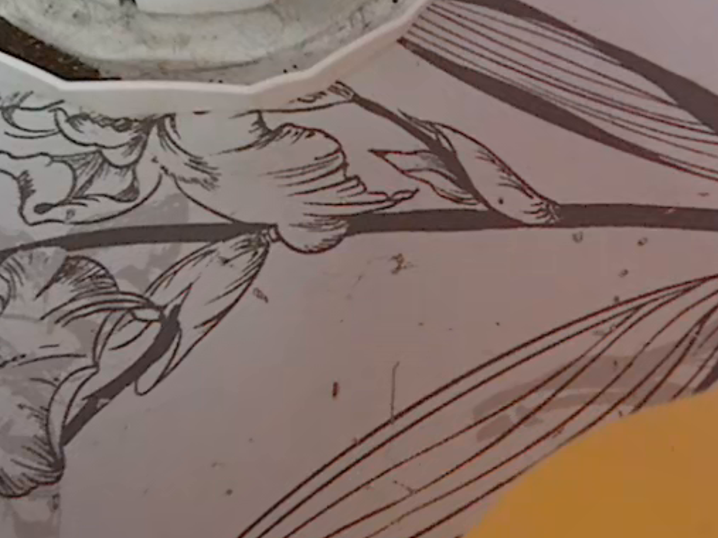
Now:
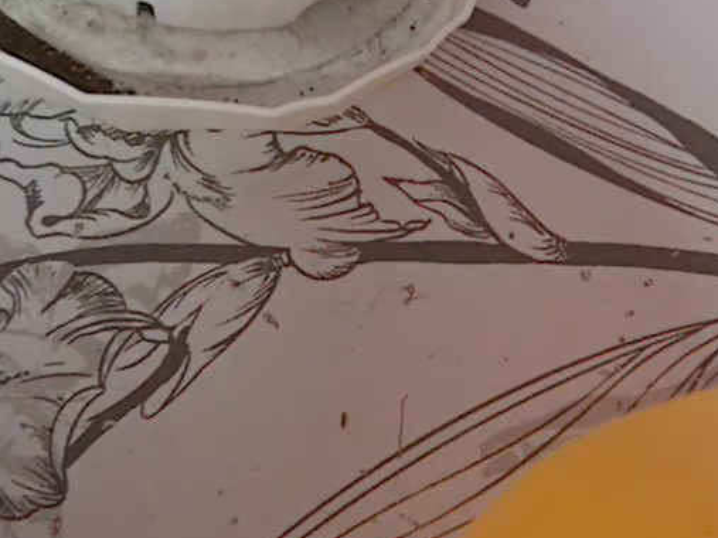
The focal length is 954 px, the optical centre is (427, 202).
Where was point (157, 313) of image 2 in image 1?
[148, 293]
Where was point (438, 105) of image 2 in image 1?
[423, 75]
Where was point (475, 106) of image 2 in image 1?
[461, 75]
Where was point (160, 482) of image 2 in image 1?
[155, 456]
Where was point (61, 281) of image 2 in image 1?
[54, 265]
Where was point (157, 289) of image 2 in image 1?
[148, 269]
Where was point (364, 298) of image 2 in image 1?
[353, 269]
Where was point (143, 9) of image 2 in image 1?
out of view
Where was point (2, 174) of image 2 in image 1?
out of view
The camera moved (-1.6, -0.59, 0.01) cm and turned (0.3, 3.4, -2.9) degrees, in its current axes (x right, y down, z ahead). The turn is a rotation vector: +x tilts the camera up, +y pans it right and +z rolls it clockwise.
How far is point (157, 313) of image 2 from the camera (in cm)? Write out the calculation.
Same point in image 1: (148, 293)
Lens distortion: small, but non-square pixels can throw off triangulation
Estimated depth ≈ 20.4 cm
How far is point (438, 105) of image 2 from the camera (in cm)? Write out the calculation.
Same point in image 1: (423, 75)
Lens distortion: small, but non-square pixels can throw off triangulation
Estimated depth ≈ 23.6 cm
